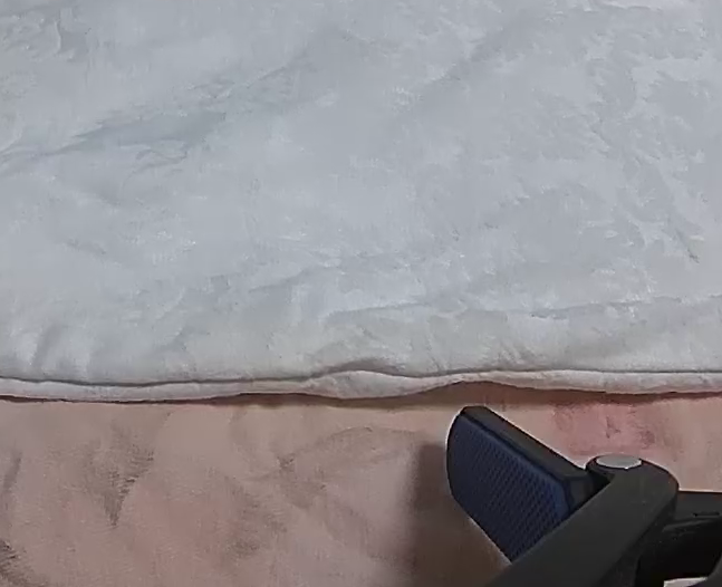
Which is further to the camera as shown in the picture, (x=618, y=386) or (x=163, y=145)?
(x=163, y=145)

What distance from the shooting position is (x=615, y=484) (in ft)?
0.34

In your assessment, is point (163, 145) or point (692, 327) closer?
point (692, 327)

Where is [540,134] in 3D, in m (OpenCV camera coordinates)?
(0.057, -0.048, 0.253)

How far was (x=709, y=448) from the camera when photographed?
0.19 metres

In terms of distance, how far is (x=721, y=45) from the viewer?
0.30 metres

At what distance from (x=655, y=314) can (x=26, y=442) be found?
0.15 m

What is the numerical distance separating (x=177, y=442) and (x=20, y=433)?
35 mm

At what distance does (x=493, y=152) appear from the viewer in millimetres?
245

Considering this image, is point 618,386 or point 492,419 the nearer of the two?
point 492,419

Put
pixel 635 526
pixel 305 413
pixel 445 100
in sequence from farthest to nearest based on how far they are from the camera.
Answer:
pixel 445 100 > pixel 305 413 > pixel 635 526

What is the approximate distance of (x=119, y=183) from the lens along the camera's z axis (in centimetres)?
22.0

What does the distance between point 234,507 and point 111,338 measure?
50 millimetres

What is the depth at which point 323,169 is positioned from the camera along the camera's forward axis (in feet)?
0.77

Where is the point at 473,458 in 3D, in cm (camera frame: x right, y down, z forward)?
(2.1, 2.9, 14.6)

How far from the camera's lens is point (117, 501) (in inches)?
6.49

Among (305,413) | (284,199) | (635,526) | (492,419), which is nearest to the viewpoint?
(635,526)

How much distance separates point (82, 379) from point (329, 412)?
56mm

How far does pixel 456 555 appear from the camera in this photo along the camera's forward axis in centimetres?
16.9

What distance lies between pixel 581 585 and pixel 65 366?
0.14 m

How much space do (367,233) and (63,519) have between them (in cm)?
10.7

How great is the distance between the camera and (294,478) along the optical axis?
0.17 metres

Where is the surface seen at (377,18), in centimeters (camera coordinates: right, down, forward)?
(0.8, -9.6, 28.3)
